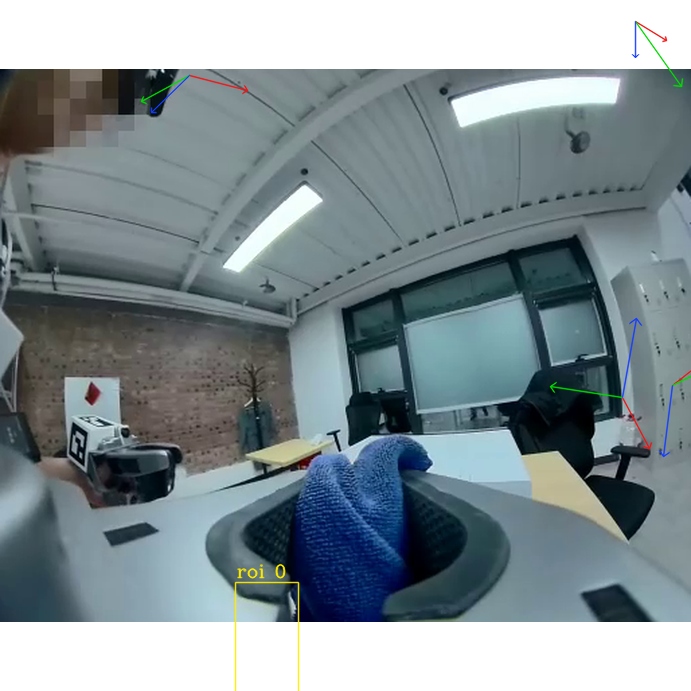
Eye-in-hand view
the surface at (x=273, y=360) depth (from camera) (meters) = 3.52
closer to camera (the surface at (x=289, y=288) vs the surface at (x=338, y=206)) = surface at (x=338, y=206)
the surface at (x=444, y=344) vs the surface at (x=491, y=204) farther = surface at (x=444, y=344)
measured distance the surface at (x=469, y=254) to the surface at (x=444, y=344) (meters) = 1.23
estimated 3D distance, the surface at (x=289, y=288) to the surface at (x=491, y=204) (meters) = 3.03
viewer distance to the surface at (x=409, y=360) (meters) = 2.84
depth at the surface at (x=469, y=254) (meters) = 2.26
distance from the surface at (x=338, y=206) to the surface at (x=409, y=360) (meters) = 2.11
